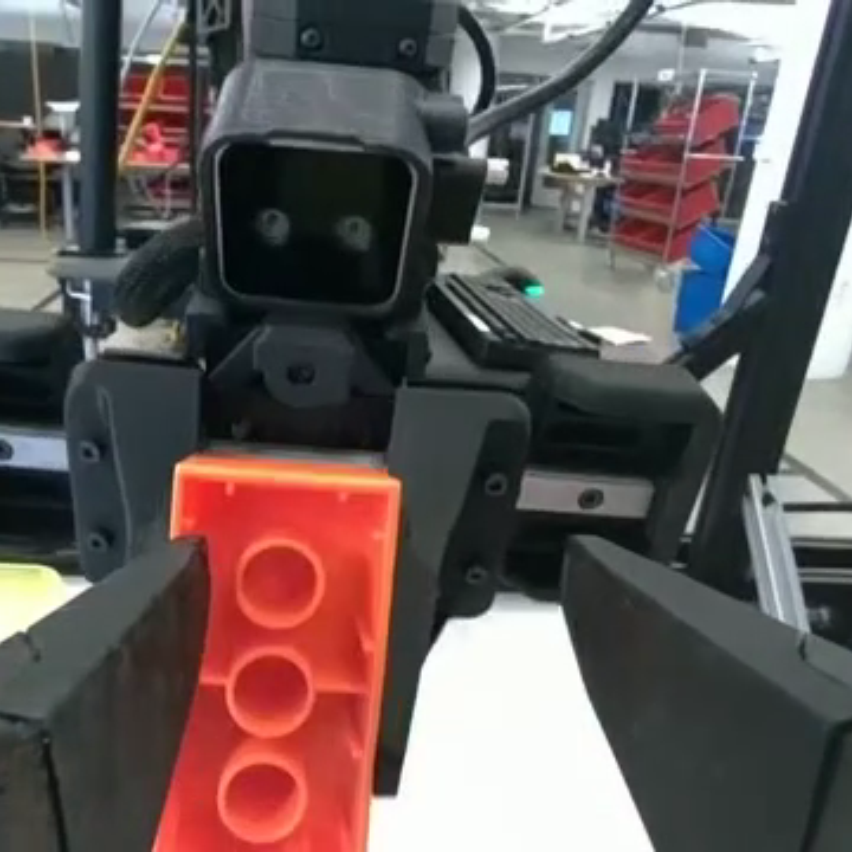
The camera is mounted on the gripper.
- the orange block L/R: left
